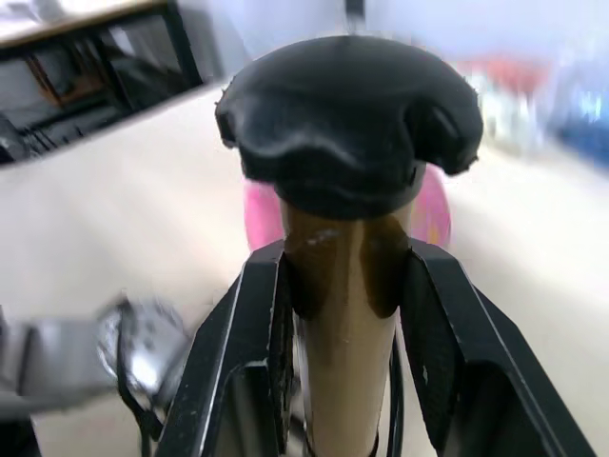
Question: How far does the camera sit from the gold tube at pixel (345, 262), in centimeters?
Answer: ~7 cm

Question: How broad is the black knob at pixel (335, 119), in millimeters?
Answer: ~42 mm

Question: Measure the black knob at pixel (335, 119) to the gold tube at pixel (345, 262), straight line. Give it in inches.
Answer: ~1 in

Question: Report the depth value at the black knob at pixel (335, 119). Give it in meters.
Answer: ~0.06 m

